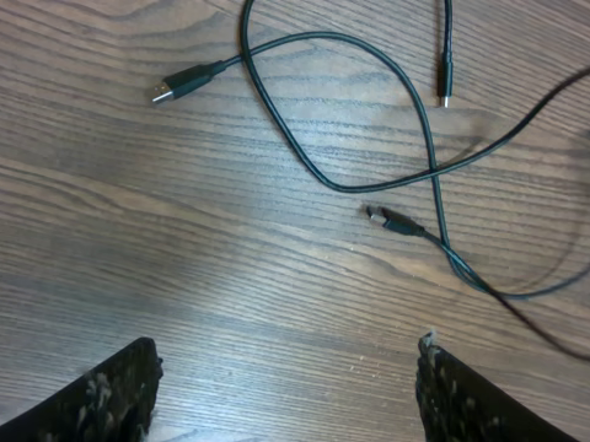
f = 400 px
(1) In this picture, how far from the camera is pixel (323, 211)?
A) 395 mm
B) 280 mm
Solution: B
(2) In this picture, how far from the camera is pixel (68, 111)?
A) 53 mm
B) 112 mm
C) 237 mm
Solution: C
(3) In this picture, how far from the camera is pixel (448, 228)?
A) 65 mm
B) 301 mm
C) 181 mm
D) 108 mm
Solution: B
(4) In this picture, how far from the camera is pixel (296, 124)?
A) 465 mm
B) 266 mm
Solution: B
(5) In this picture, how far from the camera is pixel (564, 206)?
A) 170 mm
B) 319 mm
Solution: B
